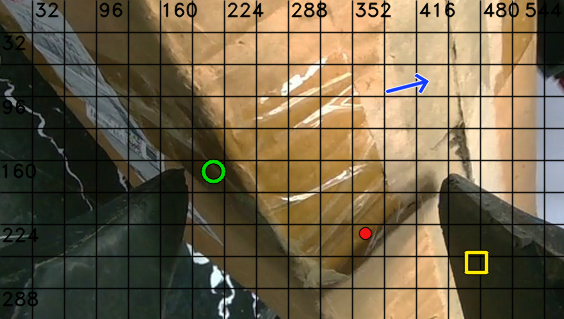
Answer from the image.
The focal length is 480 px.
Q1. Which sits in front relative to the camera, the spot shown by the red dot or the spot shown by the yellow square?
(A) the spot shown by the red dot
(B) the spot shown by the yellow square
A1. B

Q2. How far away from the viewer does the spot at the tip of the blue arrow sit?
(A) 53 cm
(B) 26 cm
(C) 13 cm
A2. C

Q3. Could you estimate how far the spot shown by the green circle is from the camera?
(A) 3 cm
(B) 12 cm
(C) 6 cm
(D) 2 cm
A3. B

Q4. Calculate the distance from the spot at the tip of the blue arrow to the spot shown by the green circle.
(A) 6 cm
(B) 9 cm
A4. A

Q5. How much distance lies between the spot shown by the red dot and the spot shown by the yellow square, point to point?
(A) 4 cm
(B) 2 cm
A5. A

